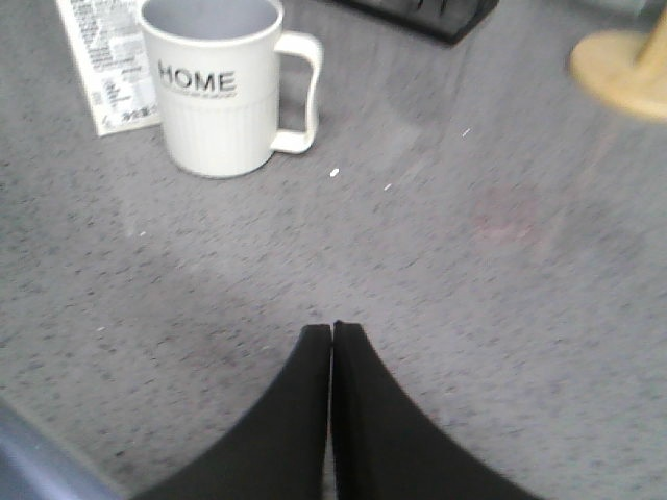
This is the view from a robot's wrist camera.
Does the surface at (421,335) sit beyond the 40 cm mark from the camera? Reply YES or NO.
NO.

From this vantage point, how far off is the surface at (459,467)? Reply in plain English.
The camera sees the surface at (459,467) at a depth of 6.3 cm.

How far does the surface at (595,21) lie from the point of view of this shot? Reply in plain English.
Seen from the camera, the surface at (595,21) lies at a depth of 58.4 cm.

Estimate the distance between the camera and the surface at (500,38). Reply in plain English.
The distance from the camera to the surface at (500,38) is 53.8 cm.

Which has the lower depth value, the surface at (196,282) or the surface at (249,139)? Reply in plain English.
Between the surface at (196,282) and the surface at (249,139), the one closer to the camera is the surface at (196,282).

